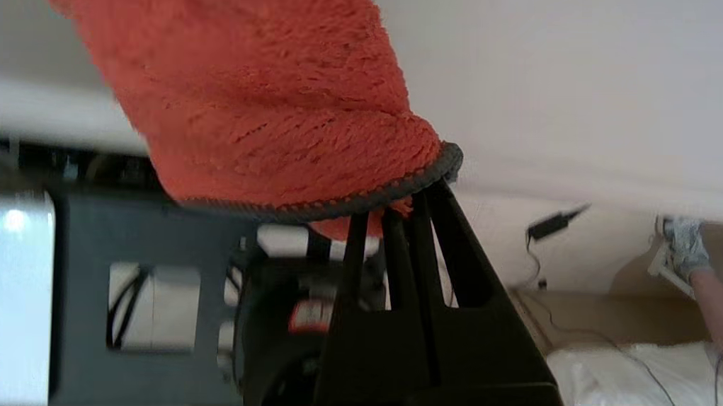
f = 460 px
**What's the camera depth reading for the spot at pixel (120,201)? In mm, please.**
It's roughly 286 millimetres from the lens.

**Measure the spot at pixel (140,233) to the spot at pixel (587,37), straight line. In mm, please.**
Straight line: 286 millimetres.

**Say the depth of the spot at pixel (663,22). In mm, please.**
It's 230 millimetres away.

**Tell me if the spot at pixel (140,233) is beyond 420 millimetres from the camera. Yes or no?**
No

**is the spot at pixel (149,276) further away than 130 millimetres from cam
Yes or no?**
Yes

**If you measured from the camera, would the spot at pixel (96,350) or the spot at pixel (587,37) be closer?**
Looks like the spot at pixel (587,37).

**How far from the camera would you say the spot at pixel (131,325) is? In mm, please.**
The depth is 331 millimetres.

**How distant is the spot at pixel (96,350) from the spot at pixel (663,22)? In mm, please.**
Around 405 millimetres, point to point.

